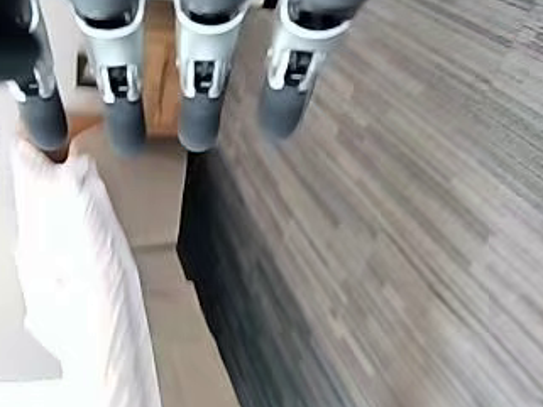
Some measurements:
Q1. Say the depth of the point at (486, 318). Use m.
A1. Its depth is about 0.83 metres.

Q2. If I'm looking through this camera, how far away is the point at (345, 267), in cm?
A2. Around 113 centimetres.

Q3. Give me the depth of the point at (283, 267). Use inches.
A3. Its depth is about 54 inches.

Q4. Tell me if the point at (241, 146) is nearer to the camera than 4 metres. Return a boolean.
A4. true

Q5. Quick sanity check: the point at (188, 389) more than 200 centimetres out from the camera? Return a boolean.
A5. false

